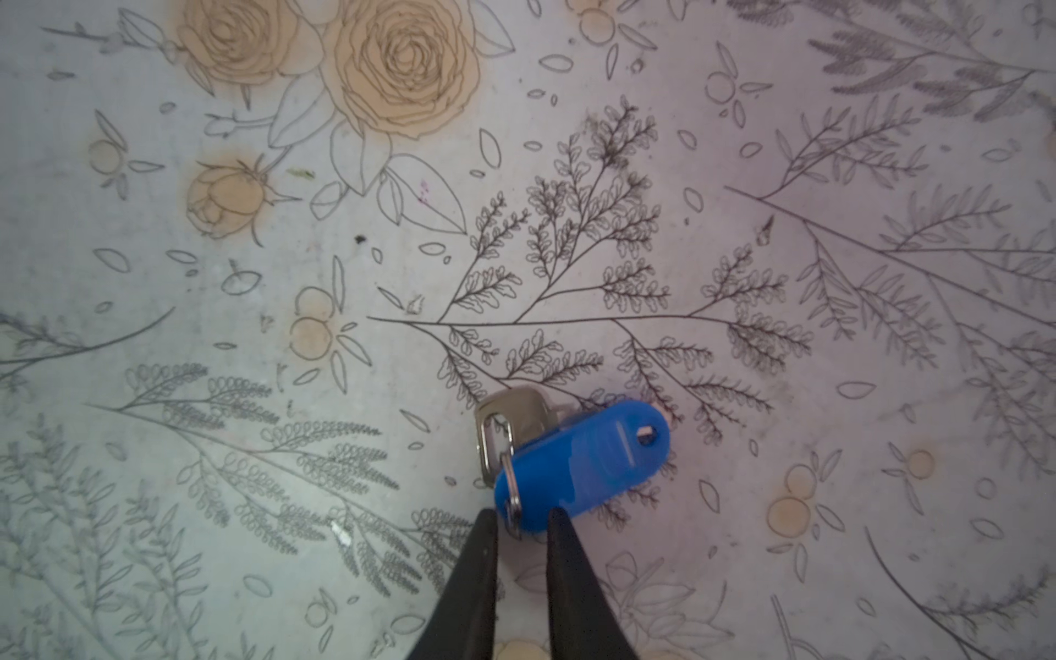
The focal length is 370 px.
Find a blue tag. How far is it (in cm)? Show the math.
Position in the image: (603, 452)
Edges: (519, 492), (666, 423)
Size in the image = sqrt((666 - 519)**2 + (492 - 423)**2) = 162 px
True size ~ 4.1 cm
Distance from the camera = focal length * true size / size in the image = 370 * 4.1 / 162 = 9.4 cm
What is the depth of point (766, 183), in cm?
10.2
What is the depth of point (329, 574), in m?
0.096
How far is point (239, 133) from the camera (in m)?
0.093
